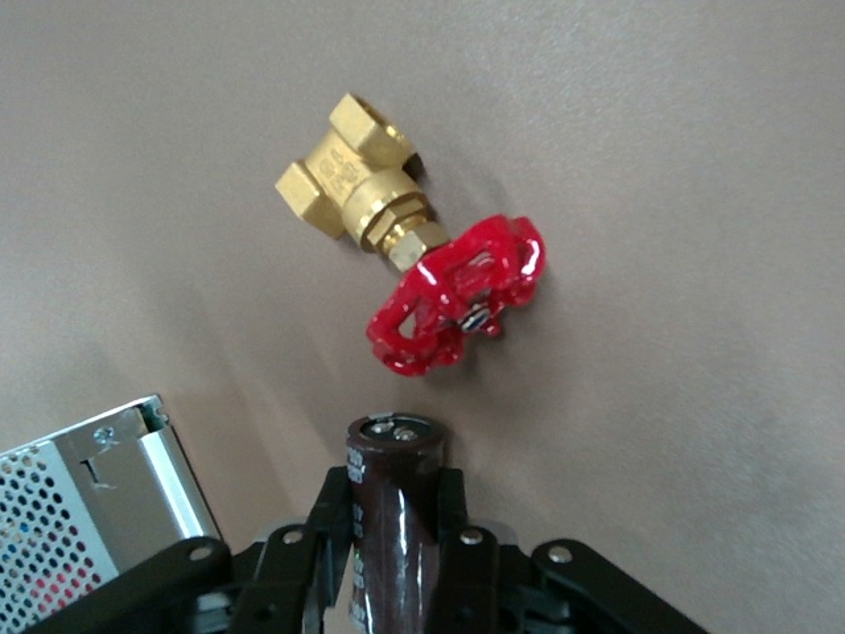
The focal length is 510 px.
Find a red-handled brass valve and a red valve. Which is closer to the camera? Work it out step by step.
Red-handled brass valve: at (350, 185), depth ≈ 13.6 cm
Red valve: at (456, 291), depth ≈ 11.4 cm
Compare the depths: 11.4 < 13.6
Answer: red valve
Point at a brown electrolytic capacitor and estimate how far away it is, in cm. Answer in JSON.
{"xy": [394, 449], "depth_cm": 14.1}
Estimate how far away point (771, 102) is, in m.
0.127
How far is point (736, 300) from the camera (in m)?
0.138
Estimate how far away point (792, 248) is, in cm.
13.2
